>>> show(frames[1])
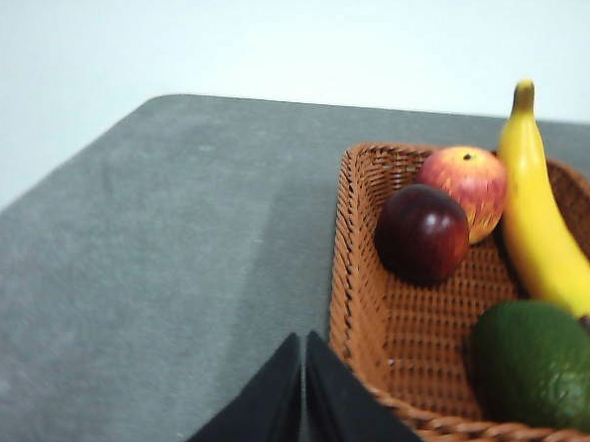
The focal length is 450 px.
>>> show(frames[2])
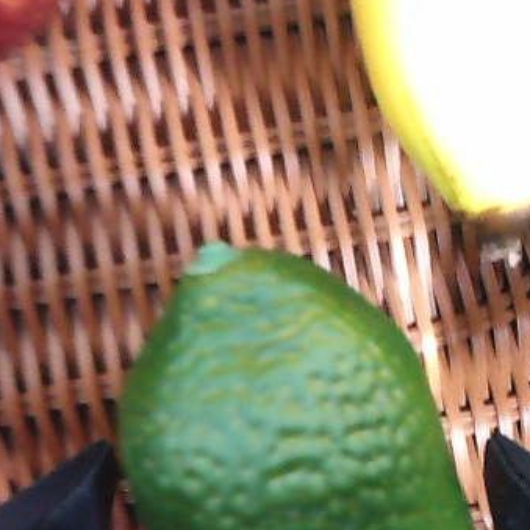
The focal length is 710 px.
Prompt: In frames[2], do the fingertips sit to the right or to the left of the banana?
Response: Left

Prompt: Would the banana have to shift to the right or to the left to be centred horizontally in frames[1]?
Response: Left

